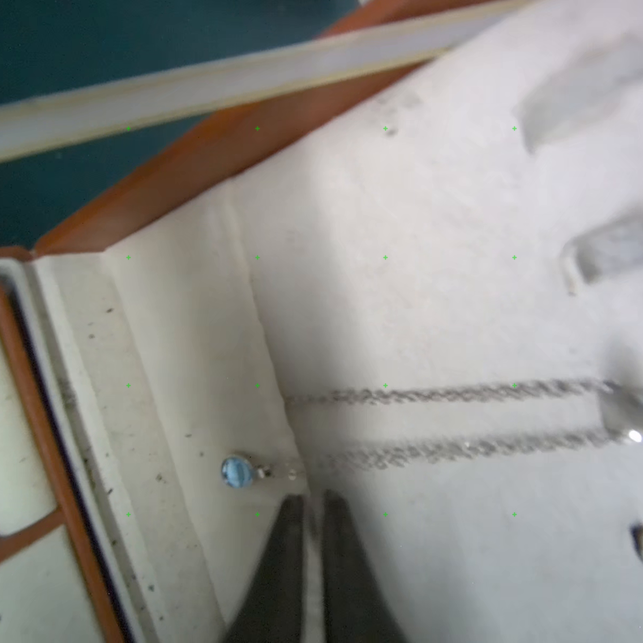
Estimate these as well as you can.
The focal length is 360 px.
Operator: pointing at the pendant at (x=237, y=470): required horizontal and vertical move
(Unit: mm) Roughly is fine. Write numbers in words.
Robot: Twenty-one millimetres to the left and three millimetres up.
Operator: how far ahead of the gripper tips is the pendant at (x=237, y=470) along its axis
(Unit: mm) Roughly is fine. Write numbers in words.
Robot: Twelve millimetres.
